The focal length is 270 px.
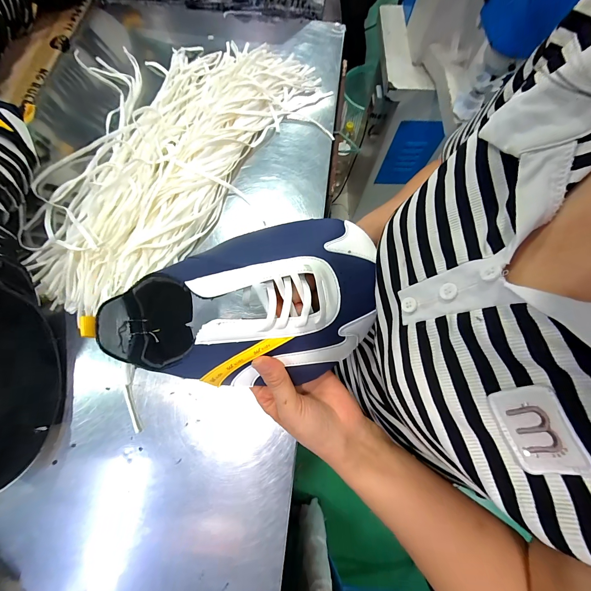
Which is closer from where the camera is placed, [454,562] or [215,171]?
[454,562]

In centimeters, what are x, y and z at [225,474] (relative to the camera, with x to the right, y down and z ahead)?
(-7.9, 20.2, 31.1)

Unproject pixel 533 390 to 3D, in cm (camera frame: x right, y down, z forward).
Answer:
(12.1, 4.8, 13.9)

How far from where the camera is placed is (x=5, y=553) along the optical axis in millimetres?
298

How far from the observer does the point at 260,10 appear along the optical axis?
0.535m

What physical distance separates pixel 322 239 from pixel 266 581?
364 millimetres

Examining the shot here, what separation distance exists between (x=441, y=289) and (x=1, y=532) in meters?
0.510

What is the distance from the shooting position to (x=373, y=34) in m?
1.499

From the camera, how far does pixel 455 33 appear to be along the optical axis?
582 millimetres

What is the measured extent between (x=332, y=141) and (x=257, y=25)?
344 mm

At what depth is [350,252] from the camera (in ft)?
0.815

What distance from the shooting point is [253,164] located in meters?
0.430

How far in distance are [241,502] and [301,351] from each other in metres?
0.206

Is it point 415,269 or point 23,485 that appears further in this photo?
point 23,485

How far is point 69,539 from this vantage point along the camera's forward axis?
11.83 inches

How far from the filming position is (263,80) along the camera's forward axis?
1.471 ft

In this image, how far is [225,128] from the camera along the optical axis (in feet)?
1.368

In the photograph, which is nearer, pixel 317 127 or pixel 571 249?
pixel 571 249

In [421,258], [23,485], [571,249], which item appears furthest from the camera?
[23,485]

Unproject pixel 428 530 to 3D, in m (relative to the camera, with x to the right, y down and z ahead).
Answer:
(0.113, 0.200, 0.234)

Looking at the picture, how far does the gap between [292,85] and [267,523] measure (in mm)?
634

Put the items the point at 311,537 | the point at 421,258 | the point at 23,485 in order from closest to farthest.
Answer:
1. the point at 421,258
2. the point at 23,485
3. the point at 311,537

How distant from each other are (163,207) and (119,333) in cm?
22.4
